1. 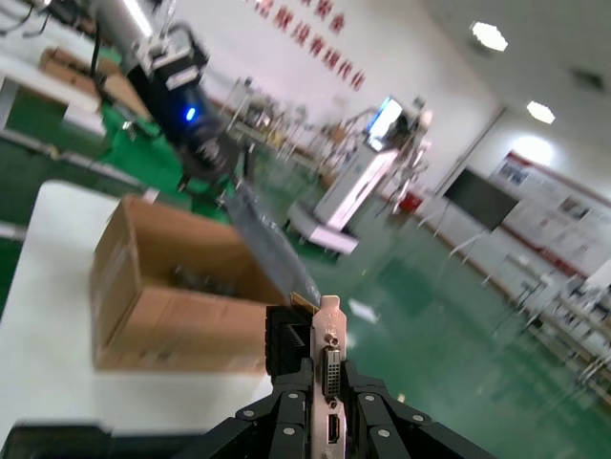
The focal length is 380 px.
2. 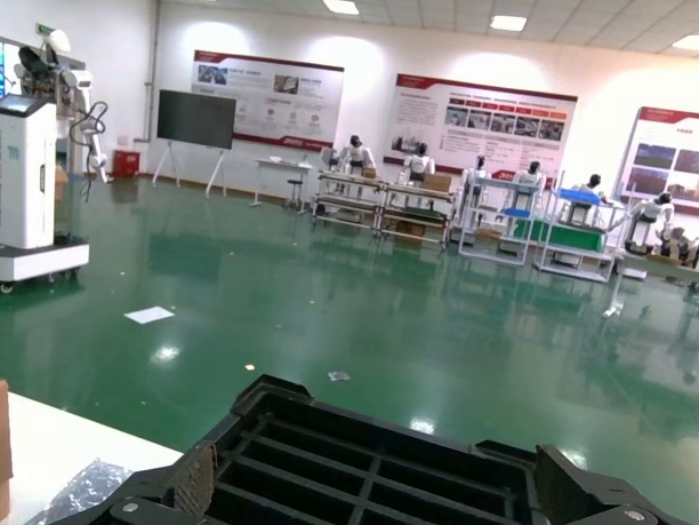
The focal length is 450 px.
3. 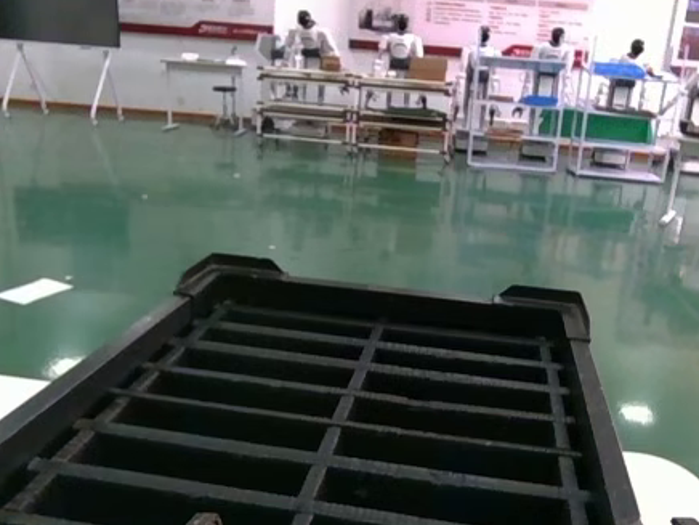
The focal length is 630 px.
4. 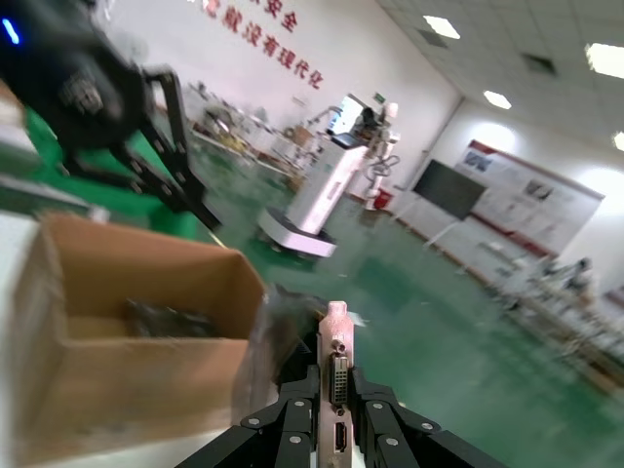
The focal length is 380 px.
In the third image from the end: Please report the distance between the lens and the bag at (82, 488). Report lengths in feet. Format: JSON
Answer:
{"estimate_ft": 1.7}
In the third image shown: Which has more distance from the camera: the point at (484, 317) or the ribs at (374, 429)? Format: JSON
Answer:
{"estimate": "point at (484, 317)"}
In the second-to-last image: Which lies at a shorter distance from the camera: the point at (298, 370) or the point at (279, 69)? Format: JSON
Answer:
{"estimate": "point at (298, 370)"}
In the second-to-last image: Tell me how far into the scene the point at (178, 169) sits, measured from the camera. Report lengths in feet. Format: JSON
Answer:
{"estimate_ft": 17.3}
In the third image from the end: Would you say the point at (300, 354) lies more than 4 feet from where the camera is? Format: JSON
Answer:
{"estimate": true}
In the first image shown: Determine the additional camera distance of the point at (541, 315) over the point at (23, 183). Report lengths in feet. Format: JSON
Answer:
{"estimate_ft": 13.2}
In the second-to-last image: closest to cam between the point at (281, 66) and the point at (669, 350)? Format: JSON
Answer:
{"estimate": "point at (669, 350)"}
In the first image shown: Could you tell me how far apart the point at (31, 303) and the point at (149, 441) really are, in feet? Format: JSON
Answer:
{"estimate_ft": 1.2}
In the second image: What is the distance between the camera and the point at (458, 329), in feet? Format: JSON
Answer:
{"estimate_ft": 11.2}
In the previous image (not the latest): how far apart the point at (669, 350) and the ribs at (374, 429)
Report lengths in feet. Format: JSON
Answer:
{"estimate_ft": 8.5}
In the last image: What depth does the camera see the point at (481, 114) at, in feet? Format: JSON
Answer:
{"estimate_ft": 25.4}
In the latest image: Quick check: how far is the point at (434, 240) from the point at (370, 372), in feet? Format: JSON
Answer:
{"estimate_ft": 18.0}
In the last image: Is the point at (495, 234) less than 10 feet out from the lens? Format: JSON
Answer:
{"estimate": false}
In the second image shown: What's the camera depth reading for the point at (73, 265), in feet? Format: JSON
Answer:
{"estimate_ft": 10.0}
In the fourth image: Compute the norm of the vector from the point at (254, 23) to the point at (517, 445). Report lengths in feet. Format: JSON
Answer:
{"estimate_ft": 21.9}
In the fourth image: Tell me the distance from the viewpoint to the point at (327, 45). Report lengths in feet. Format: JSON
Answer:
{"estimate_ft": 22.7}
